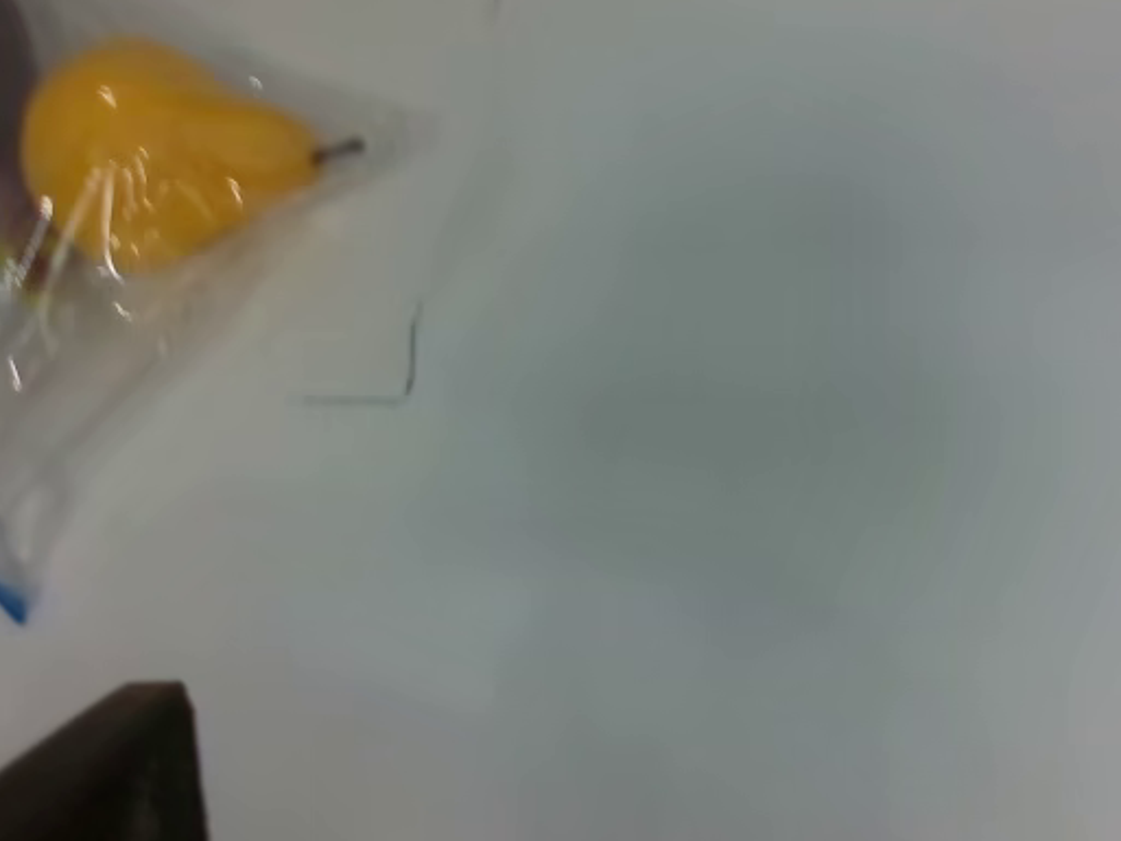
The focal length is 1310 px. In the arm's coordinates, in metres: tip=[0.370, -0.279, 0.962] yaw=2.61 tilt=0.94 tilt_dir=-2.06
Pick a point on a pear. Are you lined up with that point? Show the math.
Pear: at (140, 167)
Going straight down, the gripper lands: below the image
Offset right in the image: about -0.190 m
Offset up in the image: about 0.290 m
Image right, in the arm's axes = (cos(yaw), sin(yaw)) = (cos(2.61), sin(2.61)) = (-0.862, 0.507)
Image up, in the arm's axes = (-sin(yaw), cos(yaw)) = (-0.507, -0.862)
Move = offset right * image right + offset up * image up = -0.190 * (-0.862, 0.507) + 0.290 * (-0.507, -0.862) = (0.017, -0.346) m
Goal = tip + move = (0.370, -0.279) + (0.017, -0.346) = (0.387, -0.625) m
Distance to move = sqrt(0.017^2 + (-0.346)^2) = 0.346 m
Lined up (within 0.02 m)? 0.346 >= 0.02, so no
